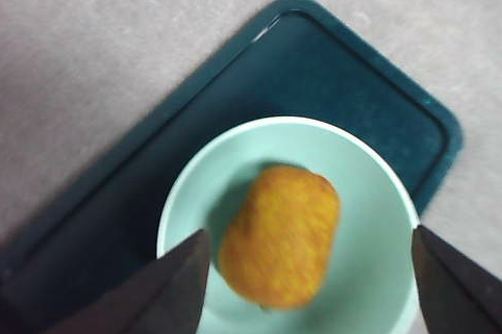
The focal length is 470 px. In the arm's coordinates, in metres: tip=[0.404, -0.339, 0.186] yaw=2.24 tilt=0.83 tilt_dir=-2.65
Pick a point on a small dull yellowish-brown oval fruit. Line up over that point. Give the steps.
Small dull yellowish-brown oval fruit: at (281, 236)
Where the gripper would land: (272, 293)
Gap right in the picture ≈ 0.003 m
Gap up in the picture ≈ 0.025 m
Picture right, in the arm's axes = (cos(yaw), sin(yaw)) = (cos(2.24), sin(2.24)) = (-0.620, 0.784)
Picture up, in the arm's axes = (-sin(yaw), cos(yaw)) = (-0.784, -0.620)
Move = gap right × picture right + gap up × picture up = 0.003 × (-0.620, 0.784) + 0.025 × (-0.784, -0.620) = (-0.021, -0.013) m
Goal = tip + move = (0.404, -0.339) + (-0.021, -0.013) = (0.383, -0.352) m
Length of the move = √((-0.021)² + (-0.013)²) = 0.025 m
Lined up already (within 0.02 m)? 0.025 ≥ 0.02, so no
